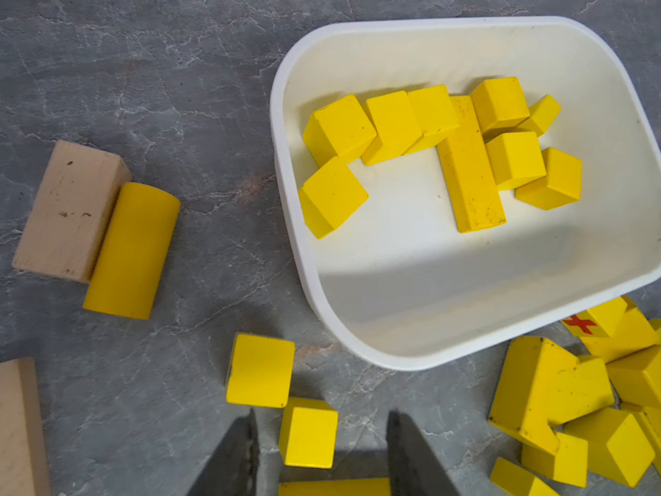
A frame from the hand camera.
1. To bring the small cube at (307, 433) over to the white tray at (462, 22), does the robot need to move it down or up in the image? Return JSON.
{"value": "up"}
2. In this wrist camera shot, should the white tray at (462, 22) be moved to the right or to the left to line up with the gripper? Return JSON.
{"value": "left"}
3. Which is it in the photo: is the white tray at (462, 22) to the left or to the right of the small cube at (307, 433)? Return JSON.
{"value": "right"}
